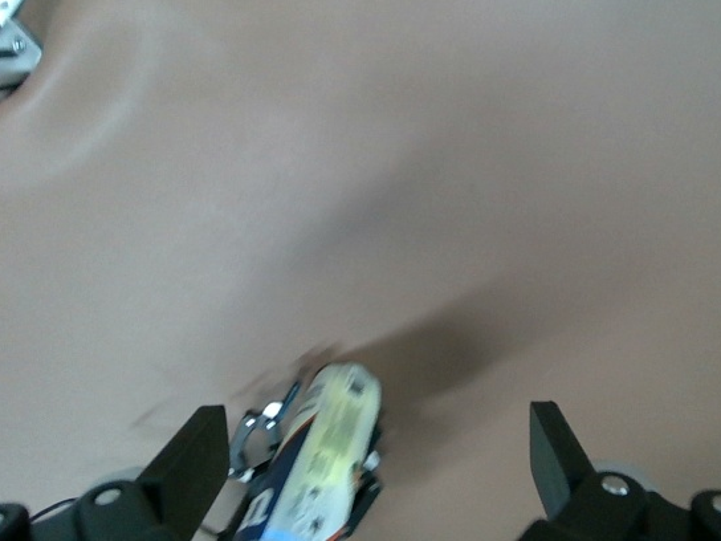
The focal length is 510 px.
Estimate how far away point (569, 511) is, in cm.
9.8
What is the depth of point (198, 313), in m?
0.514
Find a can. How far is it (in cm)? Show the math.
Pixel: (321, 448)
Endpoints: (278, 446), (362, 473)
Size in pixels = √((362 - 278)² + (473 - 446)²) = 88 px
Real size ≈ 7.5 cm
Depth = focal length × real size / size in pixels = 510 × 7.5 / 88 = 43.5 cm
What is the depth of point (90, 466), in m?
0.621
